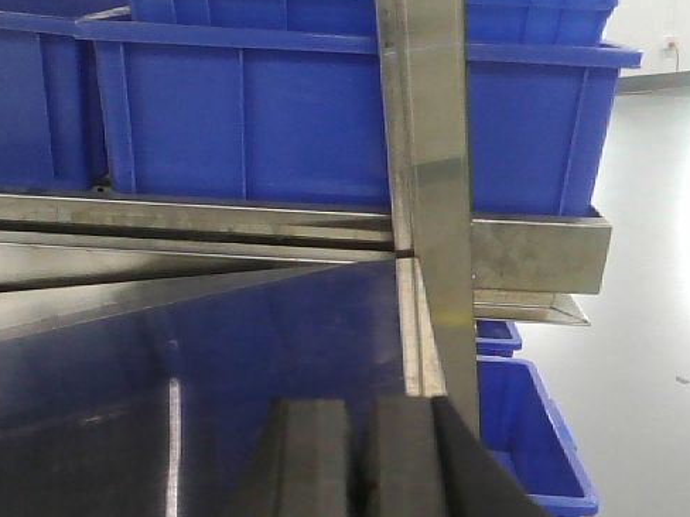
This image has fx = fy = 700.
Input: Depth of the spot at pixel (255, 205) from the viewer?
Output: 60.2 centimetres
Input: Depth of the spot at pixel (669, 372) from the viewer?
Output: 153.2 centimetres
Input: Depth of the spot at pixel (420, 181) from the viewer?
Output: 53.9 centimetres
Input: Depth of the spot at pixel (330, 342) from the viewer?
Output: 44.0 centimetres
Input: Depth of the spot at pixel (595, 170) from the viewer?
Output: 61.3 centimetres
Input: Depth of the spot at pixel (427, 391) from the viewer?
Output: 39.0 centimetres
